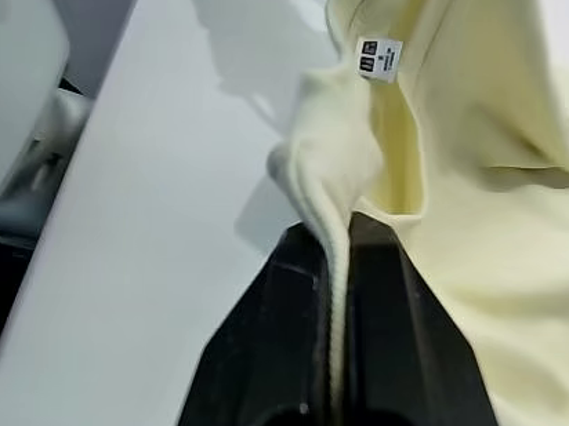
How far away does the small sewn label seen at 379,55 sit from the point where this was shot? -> 5.4 inches
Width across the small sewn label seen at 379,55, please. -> 0.6 inches
